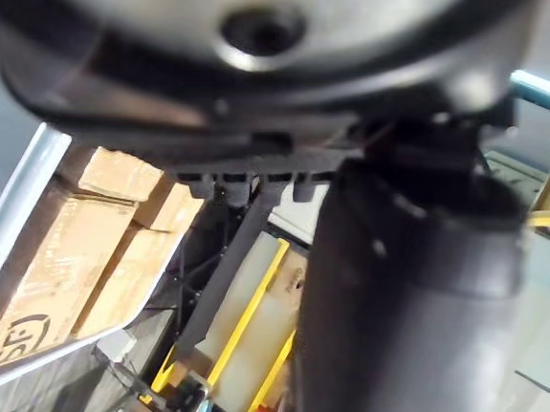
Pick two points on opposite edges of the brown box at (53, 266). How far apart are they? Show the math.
Real size ≈ 26.0 cm
Endpoints: (0, 364), (92, 196)
Size in pixels = √((92 − 0)² + (364 − 196)²) = 192 px
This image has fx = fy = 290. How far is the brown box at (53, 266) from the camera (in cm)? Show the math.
Distance from the camera = focal length × real size ÷ size in pixels = 290 × 26.0 ÷ 192 = 39.3 cm
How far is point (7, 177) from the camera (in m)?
0.308
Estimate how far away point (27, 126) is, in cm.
30.3
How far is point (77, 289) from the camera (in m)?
0.451
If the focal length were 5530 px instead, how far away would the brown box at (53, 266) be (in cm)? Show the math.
Distance from the camera = focal length × real size ÷ size in pixels = 5530 × 26.0 ÷ 192 = 748.9 cm
